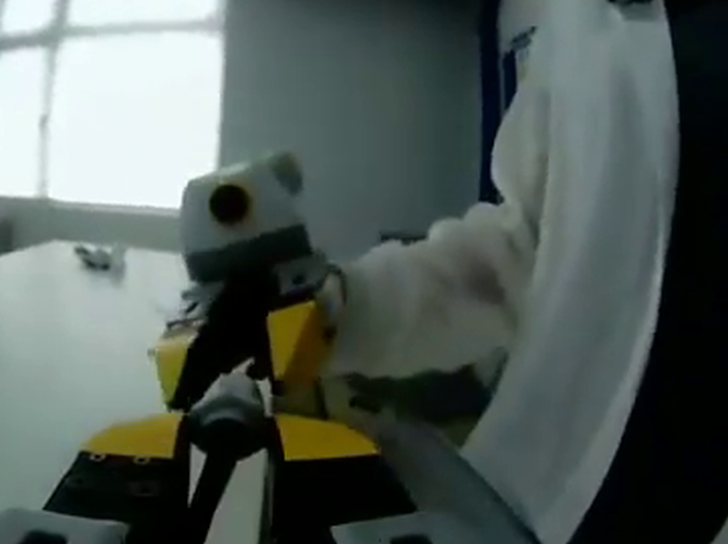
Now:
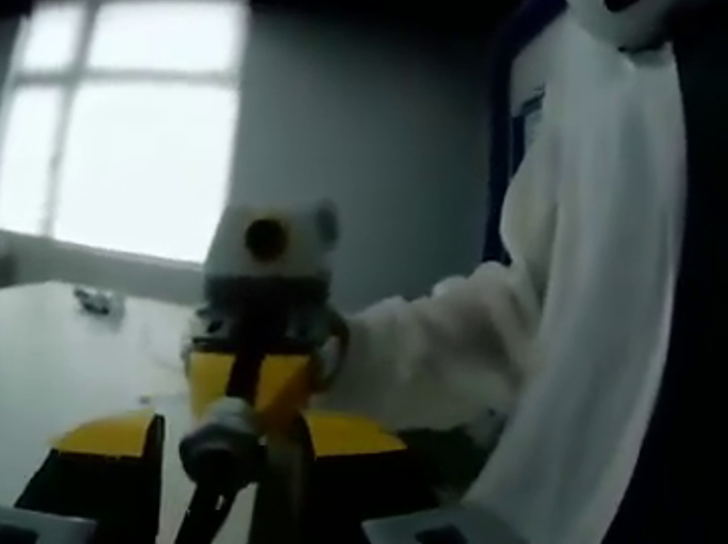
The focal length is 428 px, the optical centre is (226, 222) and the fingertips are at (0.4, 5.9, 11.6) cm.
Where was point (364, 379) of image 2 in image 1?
[367, 326]
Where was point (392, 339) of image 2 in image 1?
[391, 285]
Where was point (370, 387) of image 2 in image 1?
[374, 334]
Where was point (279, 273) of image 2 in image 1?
[250, 235]
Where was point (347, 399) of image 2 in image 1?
[354, 347]
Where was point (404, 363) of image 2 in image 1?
[406, 308]
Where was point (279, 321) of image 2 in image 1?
[270, 282]
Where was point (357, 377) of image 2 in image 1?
[361, 325]
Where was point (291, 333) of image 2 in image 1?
[286, 288]
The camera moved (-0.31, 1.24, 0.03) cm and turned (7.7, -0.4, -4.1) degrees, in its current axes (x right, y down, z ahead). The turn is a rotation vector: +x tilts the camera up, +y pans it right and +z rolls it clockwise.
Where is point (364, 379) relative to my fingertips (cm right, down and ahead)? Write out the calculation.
Match in image 1: (367, 326)
Lens distortion: too large to triangulate
Estimated depth ≈ 31.7 cm
Right of the camera ≈ 11.2 cm
Down from the camera ≈ 12.7 cm
Offset = (right, down, depth) − fingertips = (11.2, 12.7, 31.7) − (0.4, 5.9, 11.6) = (10.8, 6.8, 20.1) cm
Between the fingers? no
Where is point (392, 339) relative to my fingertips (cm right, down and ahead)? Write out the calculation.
Match in image 1: (391, 285)
Lens distortion: too large to triangulate
Estimated depth ≈ 33.2 cm
Right of the camera ≈ 14.0 cm
Down from the camera ≈ 9.9 cm
Offset = (right, down, depth) − fingertips = (14.0, 9.9, 33.2) − (0.4, 5.9, 11.6) = (13.6, 4.0, 21.6) cm
Between the fingers? no
